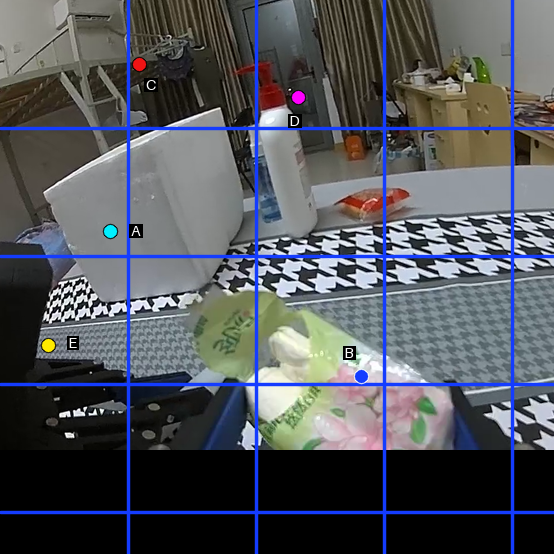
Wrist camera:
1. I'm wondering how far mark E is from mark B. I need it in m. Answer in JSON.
{"estimate_m": 0.423}
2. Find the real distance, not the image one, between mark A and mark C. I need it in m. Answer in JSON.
{"estimate_m": 2.730}
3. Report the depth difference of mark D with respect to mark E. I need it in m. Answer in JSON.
{"estimate_m": 3.475}
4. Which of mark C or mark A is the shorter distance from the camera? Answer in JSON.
{"estimate": "mark A"}
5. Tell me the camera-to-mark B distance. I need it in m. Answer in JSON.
{"estimate_m": 0.091}
